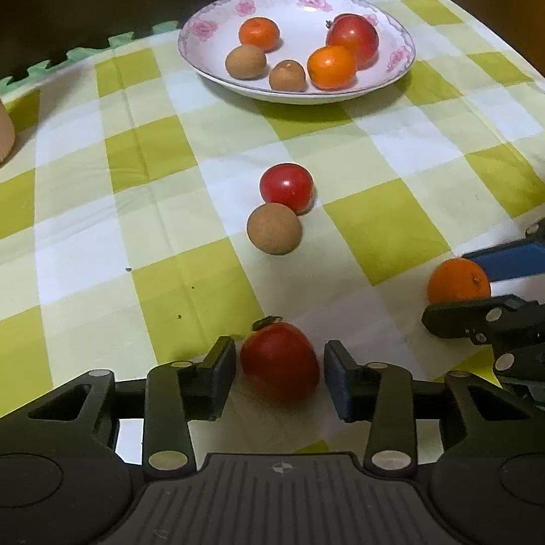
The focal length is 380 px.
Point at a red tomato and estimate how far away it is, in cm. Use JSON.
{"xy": [278, 359], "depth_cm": 14.0}
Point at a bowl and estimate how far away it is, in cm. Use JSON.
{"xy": [301, 11], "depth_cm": 30.0}
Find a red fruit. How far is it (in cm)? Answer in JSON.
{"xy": [351, 30], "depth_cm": 23.8}
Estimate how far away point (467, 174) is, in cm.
22.9
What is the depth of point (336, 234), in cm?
20.4
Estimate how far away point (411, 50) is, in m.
0.243
